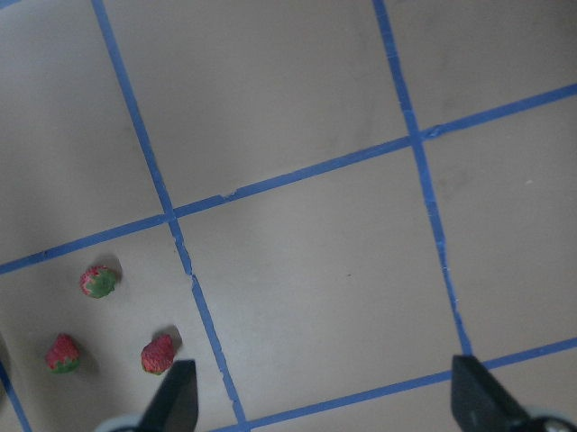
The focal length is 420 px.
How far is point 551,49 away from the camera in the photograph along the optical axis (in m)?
0.37

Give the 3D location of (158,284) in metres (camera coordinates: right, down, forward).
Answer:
(-0.133, 0.068, 0.423)

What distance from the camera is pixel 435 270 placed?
40.5cm

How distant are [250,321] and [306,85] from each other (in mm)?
238

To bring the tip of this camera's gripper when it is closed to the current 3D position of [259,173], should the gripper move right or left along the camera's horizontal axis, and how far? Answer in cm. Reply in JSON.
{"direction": "left", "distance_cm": 4.1}

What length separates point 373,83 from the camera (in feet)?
1.25

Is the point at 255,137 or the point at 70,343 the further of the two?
the point at 70,343

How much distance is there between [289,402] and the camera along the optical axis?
43.4 centimetres

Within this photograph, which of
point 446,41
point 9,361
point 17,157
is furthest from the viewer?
point 9,361

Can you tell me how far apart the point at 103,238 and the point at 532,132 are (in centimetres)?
42.2

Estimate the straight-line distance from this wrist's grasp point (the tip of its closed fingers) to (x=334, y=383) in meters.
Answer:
0.29

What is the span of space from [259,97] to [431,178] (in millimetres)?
178

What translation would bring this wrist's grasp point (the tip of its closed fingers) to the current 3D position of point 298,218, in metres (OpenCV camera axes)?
(-0.003, -0.057, 0.244)

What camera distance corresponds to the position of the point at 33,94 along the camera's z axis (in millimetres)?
401

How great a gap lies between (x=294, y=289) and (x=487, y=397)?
302 mm

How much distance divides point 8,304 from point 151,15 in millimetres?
329

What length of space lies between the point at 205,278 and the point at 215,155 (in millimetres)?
123

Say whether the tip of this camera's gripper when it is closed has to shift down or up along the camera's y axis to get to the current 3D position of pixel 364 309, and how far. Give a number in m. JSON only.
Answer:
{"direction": "down", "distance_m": 0.033}

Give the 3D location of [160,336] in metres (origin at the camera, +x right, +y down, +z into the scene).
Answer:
(-0.133, 0.122, 0.430)

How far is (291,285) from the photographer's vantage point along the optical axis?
41.5 centimetres

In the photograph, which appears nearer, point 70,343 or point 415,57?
point 415,57

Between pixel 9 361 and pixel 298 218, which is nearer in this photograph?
pixel 298 218

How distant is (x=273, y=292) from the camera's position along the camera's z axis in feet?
1.37

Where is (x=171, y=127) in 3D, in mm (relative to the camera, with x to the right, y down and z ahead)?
(-112, -86, 398)

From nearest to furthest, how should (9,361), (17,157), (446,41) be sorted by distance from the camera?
(446,41) < (17,157) < (9,361)

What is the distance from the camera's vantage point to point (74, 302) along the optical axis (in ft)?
1.42

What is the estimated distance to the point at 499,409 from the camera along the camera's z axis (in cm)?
11.2
